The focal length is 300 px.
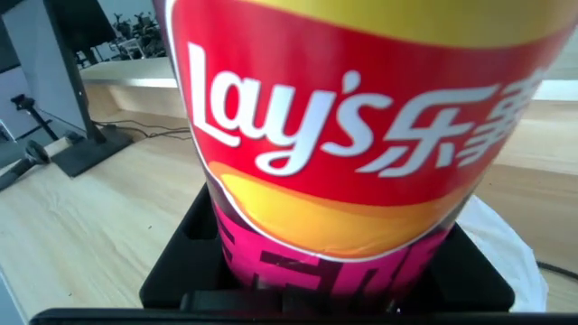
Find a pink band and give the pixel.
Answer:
[357,276]

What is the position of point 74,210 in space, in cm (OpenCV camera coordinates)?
(-40.3, 9.2, 55.2)

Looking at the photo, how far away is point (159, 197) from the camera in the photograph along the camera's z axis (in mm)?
535

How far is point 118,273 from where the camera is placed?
1.304 feet

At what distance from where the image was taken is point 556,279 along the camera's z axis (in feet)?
0.93

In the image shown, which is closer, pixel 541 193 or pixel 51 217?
pixel 541 193

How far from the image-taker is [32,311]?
37.7cm

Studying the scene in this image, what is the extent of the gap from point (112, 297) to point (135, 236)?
0.346 feet

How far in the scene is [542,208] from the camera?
35.4 centimetres

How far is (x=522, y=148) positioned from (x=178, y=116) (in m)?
0.81

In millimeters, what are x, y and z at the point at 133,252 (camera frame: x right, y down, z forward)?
(-226, 131, 426)

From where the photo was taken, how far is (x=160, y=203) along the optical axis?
51.8 cm

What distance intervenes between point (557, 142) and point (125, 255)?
1.932ft

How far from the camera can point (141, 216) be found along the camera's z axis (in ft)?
1.63

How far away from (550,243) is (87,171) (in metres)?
0.83

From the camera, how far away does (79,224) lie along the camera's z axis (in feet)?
1.68

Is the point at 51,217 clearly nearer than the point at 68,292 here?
No
